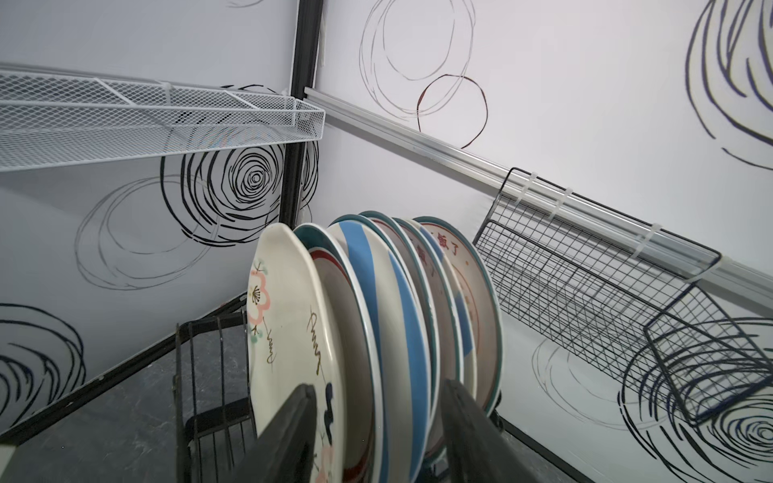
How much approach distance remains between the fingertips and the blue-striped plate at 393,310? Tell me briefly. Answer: 6.0 cm or so.
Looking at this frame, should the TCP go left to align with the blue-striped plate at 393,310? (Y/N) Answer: N.
